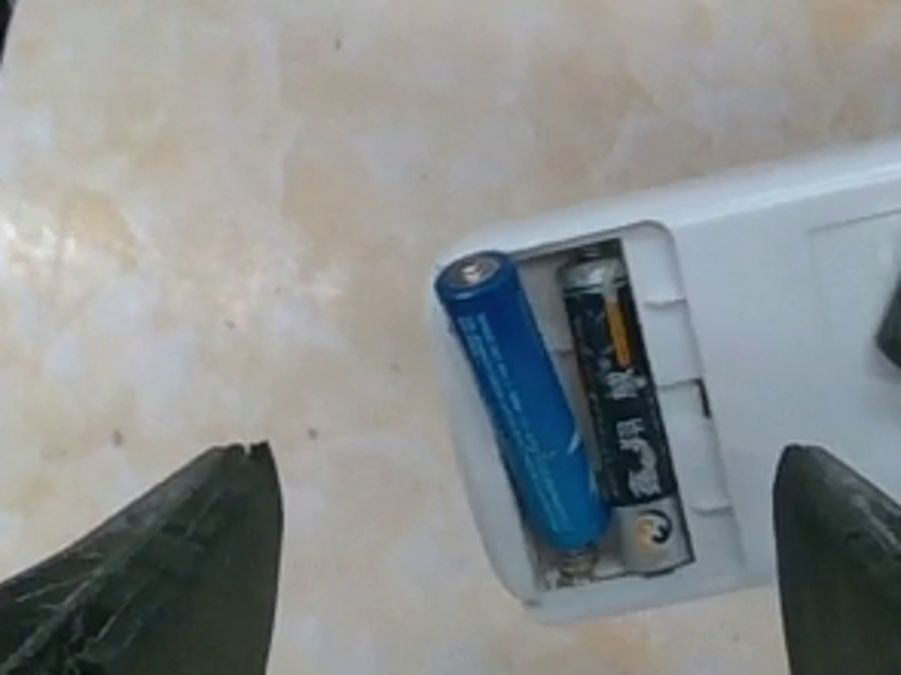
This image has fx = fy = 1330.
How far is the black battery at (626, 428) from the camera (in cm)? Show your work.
Actual span ≈ 4.3 cm
Opposite edges: (586, 250), (659, 572)
Span in the image = sqrt((659 - 586)^2 + (572 - 250)^2) = 330 px
Depth = focal length * actual span / span in the image = 1330 * 4.3 / 330 = 17.3 cm
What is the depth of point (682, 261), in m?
0.163
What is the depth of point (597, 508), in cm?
17.3
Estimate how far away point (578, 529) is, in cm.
17.2
